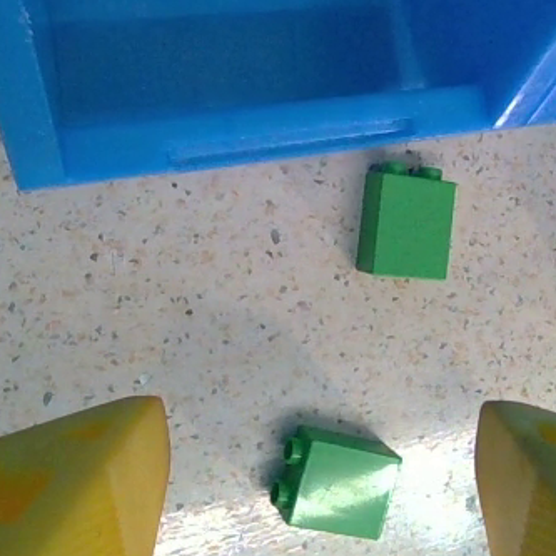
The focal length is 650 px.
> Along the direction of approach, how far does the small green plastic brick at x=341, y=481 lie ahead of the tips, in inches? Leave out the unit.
3.8
